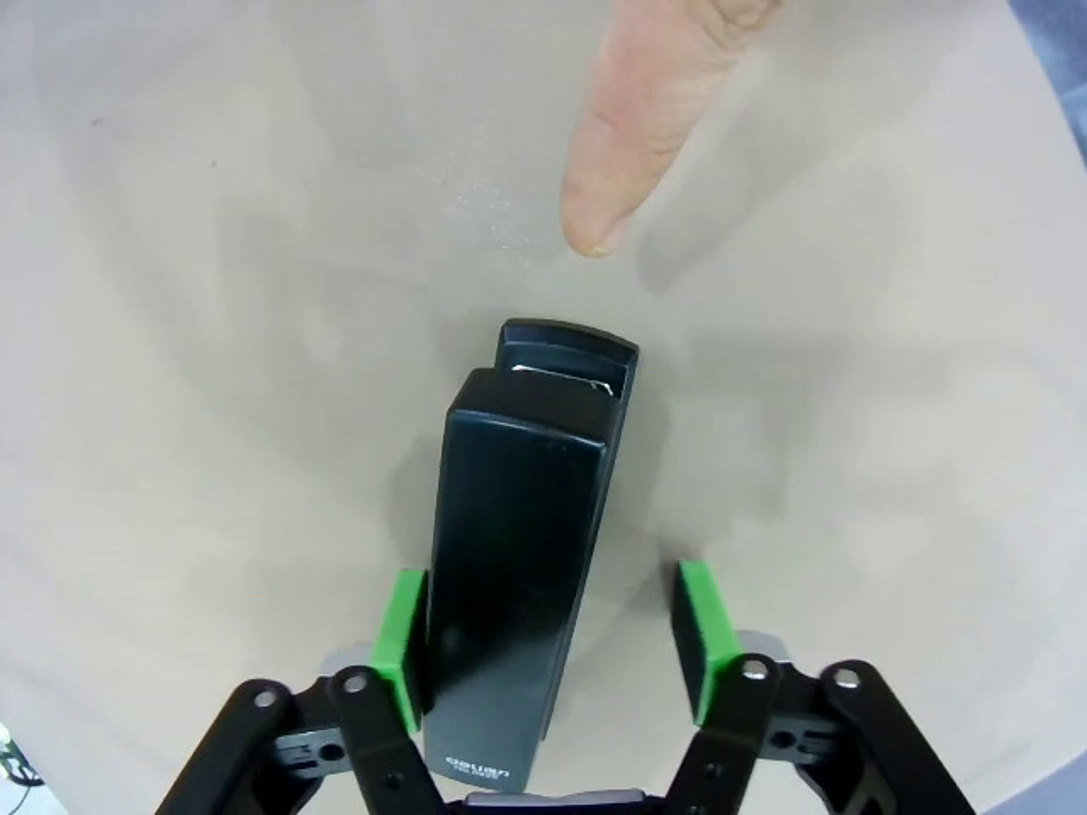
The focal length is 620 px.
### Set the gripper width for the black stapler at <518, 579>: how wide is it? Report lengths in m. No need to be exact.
0.03 m

